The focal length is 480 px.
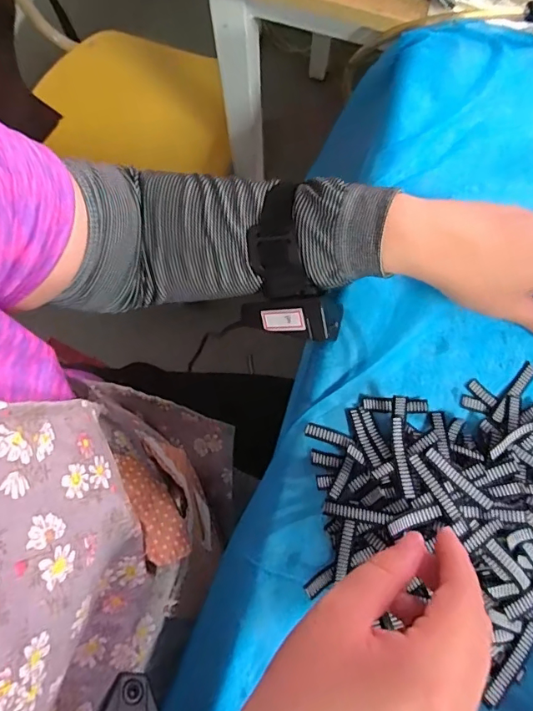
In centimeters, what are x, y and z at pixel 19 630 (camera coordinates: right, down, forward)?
(-10.7, 11.8, 22.3)

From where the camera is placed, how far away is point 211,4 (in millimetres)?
466

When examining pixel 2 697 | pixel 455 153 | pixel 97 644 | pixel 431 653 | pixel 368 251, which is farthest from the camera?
pixel 455 153

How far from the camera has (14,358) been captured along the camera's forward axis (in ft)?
0.766

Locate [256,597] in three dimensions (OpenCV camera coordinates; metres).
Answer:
(-0.006, 0.150, 0.317)

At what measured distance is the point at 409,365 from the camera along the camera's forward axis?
0.344 meters

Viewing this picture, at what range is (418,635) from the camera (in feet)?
0.668

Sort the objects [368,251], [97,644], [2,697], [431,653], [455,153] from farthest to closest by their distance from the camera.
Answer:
[455,153] → [97,644] → [368,251] → [2,697] → [431,653]

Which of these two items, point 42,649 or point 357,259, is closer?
point 42,649

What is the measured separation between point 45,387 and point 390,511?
0.217m

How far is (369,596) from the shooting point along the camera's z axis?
226mm

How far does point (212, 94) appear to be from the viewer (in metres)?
0.824

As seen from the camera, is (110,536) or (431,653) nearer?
(431,653)

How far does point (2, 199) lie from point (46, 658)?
21.7cm

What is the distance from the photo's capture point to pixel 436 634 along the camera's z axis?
202mm

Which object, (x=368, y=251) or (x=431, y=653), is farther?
(x=368, y=251)

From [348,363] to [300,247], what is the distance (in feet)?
0.304

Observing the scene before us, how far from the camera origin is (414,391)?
0.341 m

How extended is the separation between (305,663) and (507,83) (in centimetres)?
42.5

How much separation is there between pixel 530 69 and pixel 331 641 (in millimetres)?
434

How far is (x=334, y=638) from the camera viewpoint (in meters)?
0.212

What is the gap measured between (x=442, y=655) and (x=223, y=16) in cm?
56.4

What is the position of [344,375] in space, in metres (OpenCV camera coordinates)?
(0.056, 0.013, 0.342)
